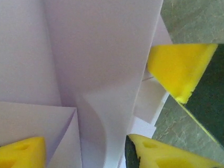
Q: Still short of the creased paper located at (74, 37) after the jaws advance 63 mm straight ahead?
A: No.
